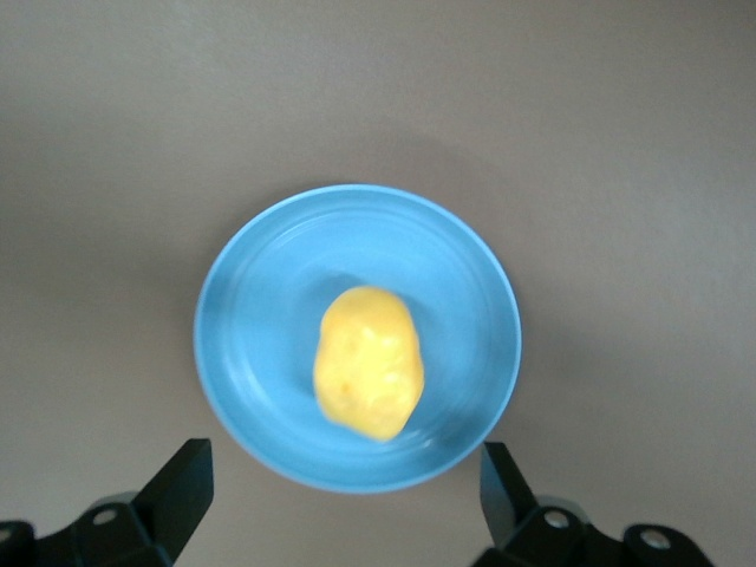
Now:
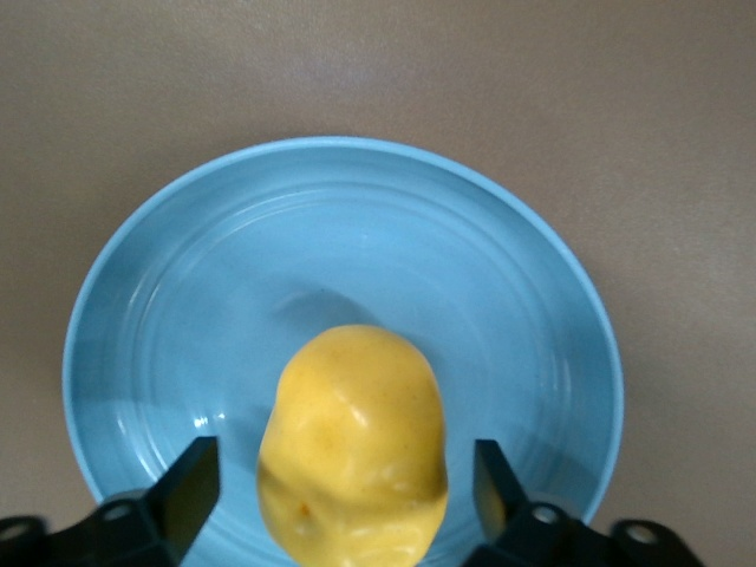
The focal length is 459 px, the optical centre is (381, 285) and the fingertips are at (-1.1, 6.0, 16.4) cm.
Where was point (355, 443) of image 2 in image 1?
[367, 345]
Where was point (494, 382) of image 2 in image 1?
[448, 316]
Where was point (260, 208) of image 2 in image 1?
[298, 228]
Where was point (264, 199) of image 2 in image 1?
[300, 223]
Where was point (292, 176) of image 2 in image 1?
[315, 208]
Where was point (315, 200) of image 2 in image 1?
[331, 219]
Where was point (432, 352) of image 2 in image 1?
[408, 300]
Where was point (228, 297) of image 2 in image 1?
[283, 282]
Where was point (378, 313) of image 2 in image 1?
[373, 281]
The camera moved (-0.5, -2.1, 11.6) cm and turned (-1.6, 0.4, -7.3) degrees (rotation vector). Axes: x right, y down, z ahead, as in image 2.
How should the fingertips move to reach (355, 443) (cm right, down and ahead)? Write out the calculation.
In image 1: (367, 345)
Lens distortion: small
Without the rotation = (367, 345) rotated by (1.6, -0.4, 7.3) degrees = (357, 330)
Disparity in y = 330 − 443 = -113 px
Pixels from centre = 330 − 285 = 45 px
Depth = (focal length × move down − pixels from centre × move ahead) / disparity = (459 × (-2.1) − 45 × 11.6) / (-113) = (-963.9 − 522) / (-113) = -1485.9 / (-113) = 13.1 cm
Right of the camera = (x − centre x) × depth / focal length = (355 − 381) × 13.1 / 459 = -0.7 cm
Down from the camera = (y − centre y) × depth / focal length = (443 − 285) × 13.1 / 459 = 4.5 cm
Offset = (right, down, depth) − fingertips = (-0.7, 4.5, 13.1) − (-1.1, 6.0, 16.4) = (0.4, -1.5, -3.3) cm
Would the fingertips close on that exact spot? maybe
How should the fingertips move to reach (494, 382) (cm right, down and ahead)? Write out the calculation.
In image 1: (448, 316)
Lens distortion: small
Without the rotation = (448, 316) rotated by (1.6, -0.4, 7.3) degrees = (441, 311)
Disparity in y = 311 − 382 = -71 px
Pixels from centre = 311 − 285 = 26 px
Depth = (focal length × move down − pixels from centre × move ahead) / disparity = (459 × (-2.1) − 26 × 11.6) / (-71) = (-963.9 − 301.6) / (-71) = -1265.5 / (-71) = 17.8 cm
Right of the camera = (x − centre x) × depth / focal length = (494 − 381) × 17.8 / 459 = 4.4 cm
Down from the camera = (y − centre y) × depth / focal length = (382 − 285) × 17.8 / 459 = 3.8 cm
Offset = (right, down, depth) − fingertips = (4.4, 3.8, 17.8) − (-1.1, 6.0, 16.4) = (5.5, -2.2, 1.4) cm
Would the fingertips close on that exact spot? no
